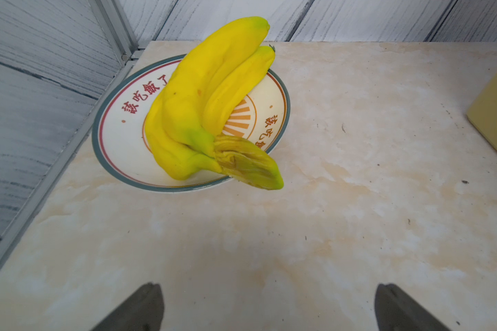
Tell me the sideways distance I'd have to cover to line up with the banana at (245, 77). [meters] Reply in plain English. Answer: The lateral move that lines the hand up with the banana at (245, 77) is 0.017m to the left.
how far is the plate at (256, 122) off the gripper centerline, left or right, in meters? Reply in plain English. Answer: Lining my fingers up with the plate takes a sideways move of 0.004m to the left.
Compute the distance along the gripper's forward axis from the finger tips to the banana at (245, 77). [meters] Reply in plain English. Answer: Depth-wise, along the approach, the banana at (245, 77) lies in front of the fingers by 0.191m.
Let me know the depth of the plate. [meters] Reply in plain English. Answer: From where the picture was taken, the plate is about 0.247m away.
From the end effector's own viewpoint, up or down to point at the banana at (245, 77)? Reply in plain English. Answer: Pointing the TCP at the banana at (245, 77) means moving it in the image up.
